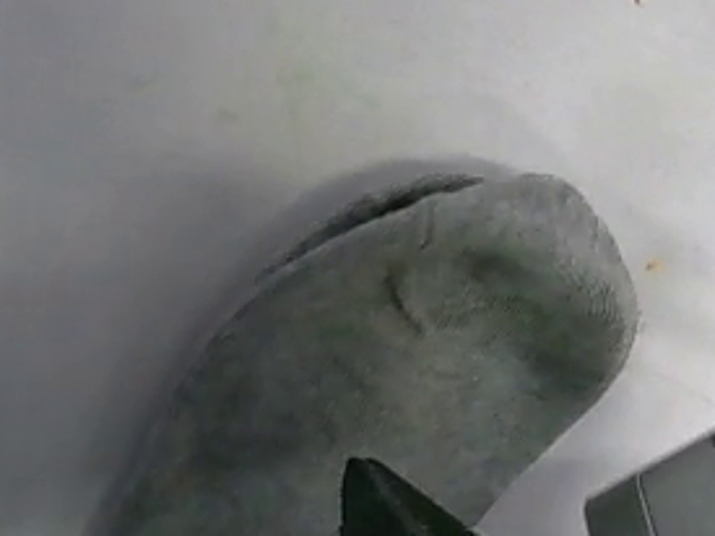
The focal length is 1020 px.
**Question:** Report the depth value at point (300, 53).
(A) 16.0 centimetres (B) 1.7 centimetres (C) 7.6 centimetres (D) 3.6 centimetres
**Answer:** A

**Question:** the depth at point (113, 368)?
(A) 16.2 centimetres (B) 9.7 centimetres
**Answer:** A

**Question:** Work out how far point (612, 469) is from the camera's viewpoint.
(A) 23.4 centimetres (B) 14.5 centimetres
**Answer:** A

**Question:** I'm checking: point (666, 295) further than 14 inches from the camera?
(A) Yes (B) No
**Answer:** B

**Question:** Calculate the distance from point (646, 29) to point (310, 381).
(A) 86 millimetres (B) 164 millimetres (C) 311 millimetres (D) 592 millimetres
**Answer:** A

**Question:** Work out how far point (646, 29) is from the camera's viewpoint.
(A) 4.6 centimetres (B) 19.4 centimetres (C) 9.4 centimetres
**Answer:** B

